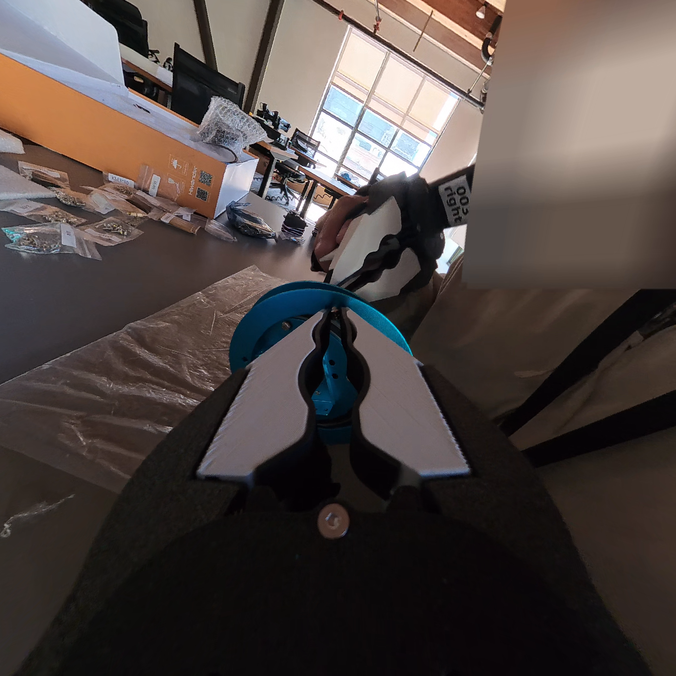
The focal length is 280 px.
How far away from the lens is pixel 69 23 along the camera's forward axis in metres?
0.545

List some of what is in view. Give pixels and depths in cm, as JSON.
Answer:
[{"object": "blue disc", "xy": [278, 298], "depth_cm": 15.5}, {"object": "plastic sheet", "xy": [128, 384], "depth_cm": 18.4}, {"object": "bench", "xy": [110, 292], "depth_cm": 24.0}]

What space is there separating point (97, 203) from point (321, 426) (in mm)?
381

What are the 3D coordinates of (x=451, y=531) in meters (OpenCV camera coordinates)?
(0.020, 0.034, 0.050)

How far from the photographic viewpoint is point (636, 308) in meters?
0.185

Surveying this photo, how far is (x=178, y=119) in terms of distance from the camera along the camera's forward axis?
0.629m

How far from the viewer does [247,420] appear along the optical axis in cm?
7.5

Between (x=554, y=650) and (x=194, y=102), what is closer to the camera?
(x=554, y=650)

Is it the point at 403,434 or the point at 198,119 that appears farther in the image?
the point at 198,119

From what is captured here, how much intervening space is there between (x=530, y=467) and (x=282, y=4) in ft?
22.866

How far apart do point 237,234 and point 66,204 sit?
0.684 ft

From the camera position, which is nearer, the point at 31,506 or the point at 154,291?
the point at 31,506

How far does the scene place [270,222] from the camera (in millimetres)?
618

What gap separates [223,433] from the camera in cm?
7.2

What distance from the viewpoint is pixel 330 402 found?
0.183 meters

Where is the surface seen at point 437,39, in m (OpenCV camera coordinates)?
(1.520, -4.566, 4.335)

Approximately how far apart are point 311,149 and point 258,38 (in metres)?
2.520

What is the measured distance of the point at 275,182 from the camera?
14.751ft
